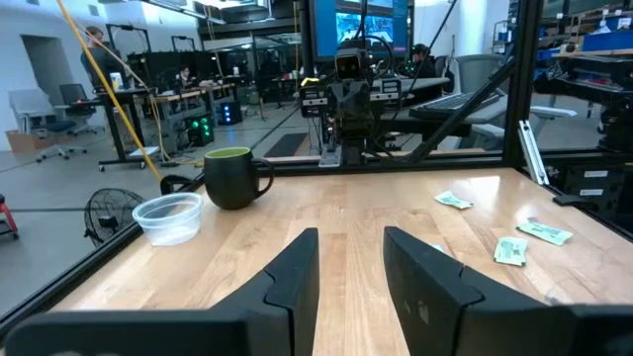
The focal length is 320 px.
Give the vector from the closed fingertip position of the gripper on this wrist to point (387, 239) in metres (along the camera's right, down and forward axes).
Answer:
(0.011, -0.001, -0.010)

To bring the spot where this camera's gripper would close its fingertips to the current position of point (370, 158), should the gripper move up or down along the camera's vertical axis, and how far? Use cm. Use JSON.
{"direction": "up", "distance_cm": 7.4}

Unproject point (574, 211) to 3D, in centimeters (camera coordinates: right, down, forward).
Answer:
(40.6, 4.8, 50.4)

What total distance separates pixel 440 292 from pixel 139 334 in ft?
0.178

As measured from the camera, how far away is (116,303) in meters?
0.379

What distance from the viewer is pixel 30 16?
14.957 feet

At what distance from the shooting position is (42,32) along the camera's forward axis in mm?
4673

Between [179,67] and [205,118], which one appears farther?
[205,118]

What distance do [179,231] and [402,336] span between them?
0.365 m

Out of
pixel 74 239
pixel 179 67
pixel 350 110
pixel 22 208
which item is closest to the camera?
pixel 350 110

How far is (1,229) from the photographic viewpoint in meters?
2.516

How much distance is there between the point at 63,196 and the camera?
313.6cm

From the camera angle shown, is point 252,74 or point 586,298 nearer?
point 586,298

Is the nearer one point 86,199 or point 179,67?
point 86,199

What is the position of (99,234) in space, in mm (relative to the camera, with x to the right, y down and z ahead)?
(-1172, 287, 1691)

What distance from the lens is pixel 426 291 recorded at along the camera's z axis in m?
0.072

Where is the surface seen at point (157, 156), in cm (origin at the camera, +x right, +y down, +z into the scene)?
(-199.3, -30.0, 393.4)

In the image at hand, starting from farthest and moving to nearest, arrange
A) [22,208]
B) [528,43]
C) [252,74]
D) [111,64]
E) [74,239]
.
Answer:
1. [252,74]
2. [111,64]
3. [22,208]
4. [74,239]
5. [528,43]

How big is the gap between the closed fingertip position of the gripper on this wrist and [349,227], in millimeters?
408

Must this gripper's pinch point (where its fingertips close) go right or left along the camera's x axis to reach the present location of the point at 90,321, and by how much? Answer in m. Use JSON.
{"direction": "left", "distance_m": 0.035}

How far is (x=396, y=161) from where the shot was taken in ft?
2.433

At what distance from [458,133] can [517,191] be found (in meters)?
0.449

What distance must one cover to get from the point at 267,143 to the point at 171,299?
343.9 centimetres

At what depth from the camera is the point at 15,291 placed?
179.7 centimetres

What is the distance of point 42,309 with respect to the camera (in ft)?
1.213

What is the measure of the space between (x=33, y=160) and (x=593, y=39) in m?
6.590

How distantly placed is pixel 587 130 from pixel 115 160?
5.287 metres
